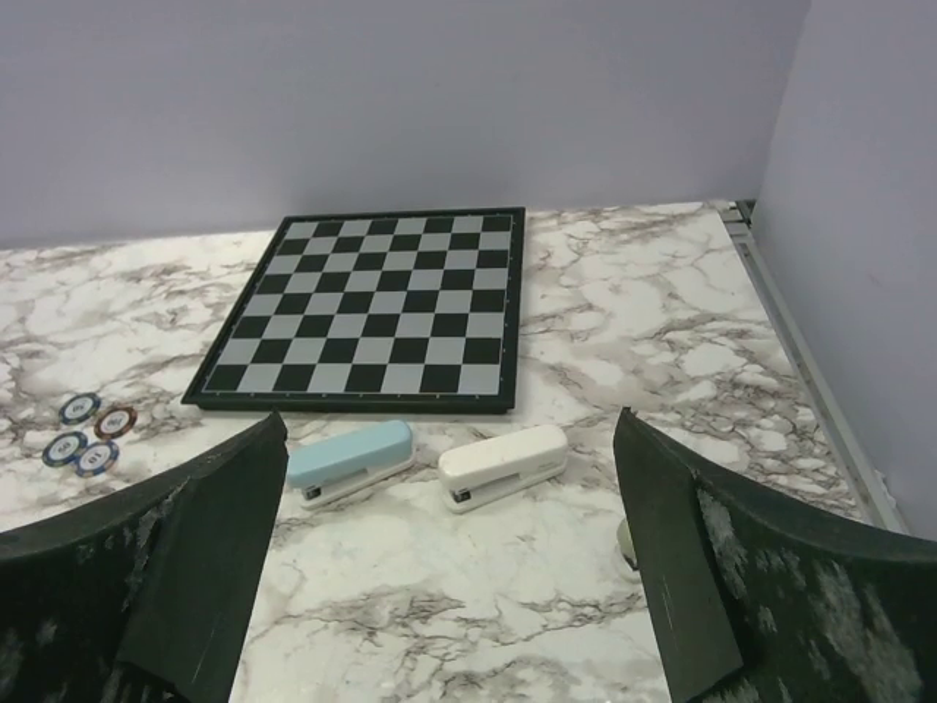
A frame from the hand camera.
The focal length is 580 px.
wondering how long the stapler at <489, 469> is
A rough figure will do. Tell me briefly.
That's around 4 inches.
Which object lies further away from the lens, the chessboard or the stapler at <489, 469>? Tell me briefly.
The farther one is the chessboard.
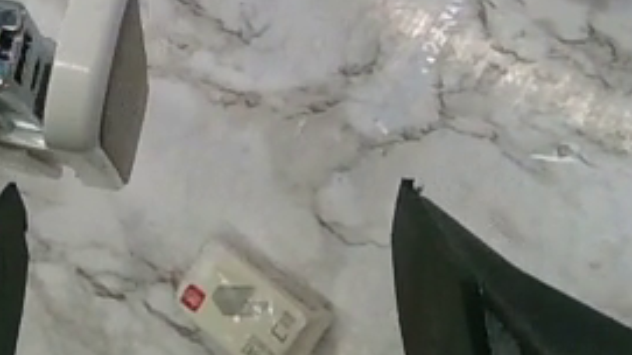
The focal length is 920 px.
wondering how long the small cream staple box is
A rough figure will do. Tell me briefly.
That's around 2 inches.
